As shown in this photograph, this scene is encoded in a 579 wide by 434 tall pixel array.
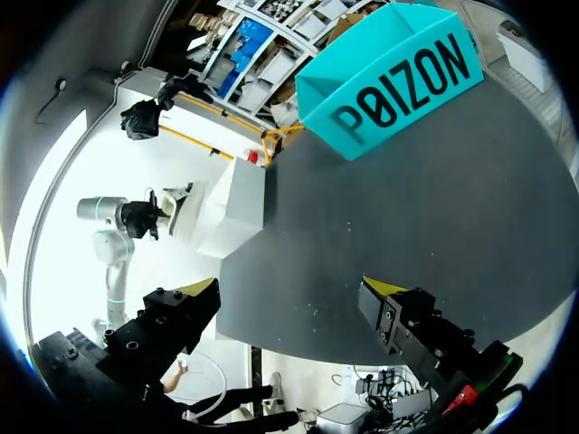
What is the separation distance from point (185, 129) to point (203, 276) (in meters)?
1.806

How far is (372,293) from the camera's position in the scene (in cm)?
8.6

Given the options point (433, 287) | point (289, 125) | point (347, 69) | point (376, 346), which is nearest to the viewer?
point (433, 287)

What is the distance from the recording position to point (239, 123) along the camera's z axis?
2014 millimetres

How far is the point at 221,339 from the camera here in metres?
1.069

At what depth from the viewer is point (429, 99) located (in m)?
0.235

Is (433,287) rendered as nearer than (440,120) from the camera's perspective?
Yes

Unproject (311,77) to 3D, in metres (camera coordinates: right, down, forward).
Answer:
(0.067, -0.412, 0.466)

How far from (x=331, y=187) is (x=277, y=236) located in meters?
0.221

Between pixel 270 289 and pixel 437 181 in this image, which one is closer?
pixel 437 181

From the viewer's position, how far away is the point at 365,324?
259mm

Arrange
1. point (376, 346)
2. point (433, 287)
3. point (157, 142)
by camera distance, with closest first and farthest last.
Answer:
point (433, 287)
point (376, 346)
point (157, 142)

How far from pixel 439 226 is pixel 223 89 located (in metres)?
2.527

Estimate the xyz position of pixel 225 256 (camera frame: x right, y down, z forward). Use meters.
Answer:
(-0.298, 0.197, 0.844)

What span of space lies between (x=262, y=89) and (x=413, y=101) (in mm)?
2119

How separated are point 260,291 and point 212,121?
2171mm

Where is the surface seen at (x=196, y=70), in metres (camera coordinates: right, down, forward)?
(-1.289, -2.004, 1.857)

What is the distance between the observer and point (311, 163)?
53.7 centimetres

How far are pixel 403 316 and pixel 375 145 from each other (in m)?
0.378

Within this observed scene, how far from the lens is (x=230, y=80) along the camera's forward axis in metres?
1.823

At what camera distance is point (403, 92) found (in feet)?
0.784

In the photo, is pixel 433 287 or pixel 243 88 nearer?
pixel 433 287

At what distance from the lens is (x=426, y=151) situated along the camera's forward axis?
0.259 metres
